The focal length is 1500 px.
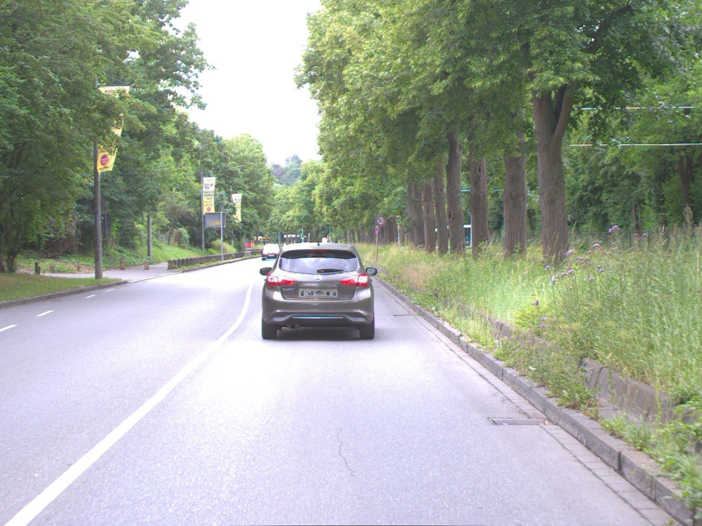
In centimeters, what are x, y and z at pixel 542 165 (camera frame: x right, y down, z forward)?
(411, -207, 3228)

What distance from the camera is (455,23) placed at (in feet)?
96.4

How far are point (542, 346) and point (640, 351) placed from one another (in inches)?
144

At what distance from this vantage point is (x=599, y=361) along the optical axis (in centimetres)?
1416

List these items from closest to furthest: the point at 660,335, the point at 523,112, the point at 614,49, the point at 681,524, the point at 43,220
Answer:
the point at 681,524 → the point at 660,335 → the point at 614,49 → the point at 523,112 → the point at 43,220

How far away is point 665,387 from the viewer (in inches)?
447

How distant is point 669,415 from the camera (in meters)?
10.6

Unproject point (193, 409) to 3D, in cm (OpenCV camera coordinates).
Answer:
(-145, 135, 1391)

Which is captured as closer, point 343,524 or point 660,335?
point 343,524

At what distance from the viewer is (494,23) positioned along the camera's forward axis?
29.6 m

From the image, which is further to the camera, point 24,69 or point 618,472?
point 24,69

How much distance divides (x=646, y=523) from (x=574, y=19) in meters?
19.5

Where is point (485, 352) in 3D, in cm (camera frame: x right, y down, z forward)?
(178, 117, 1981)

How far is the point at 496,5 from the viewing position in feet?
89.0

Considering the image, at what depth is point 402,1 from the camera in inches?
1385

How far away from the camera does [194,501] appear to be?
882 cm

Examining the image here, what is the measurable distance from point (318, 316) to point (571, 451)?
11348 millimetres

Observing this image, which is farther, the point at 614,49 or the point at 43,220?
the point at 43,220

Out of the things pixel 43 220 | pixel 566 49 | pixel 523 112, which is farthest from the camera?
pixel 43 220

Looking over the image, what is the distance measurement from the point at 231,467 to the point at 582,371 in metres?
4.14

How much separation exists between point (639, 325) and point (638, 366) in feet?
1.12

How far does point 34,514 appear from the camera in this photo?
330 inches

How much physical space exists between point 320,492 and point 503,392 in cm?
663
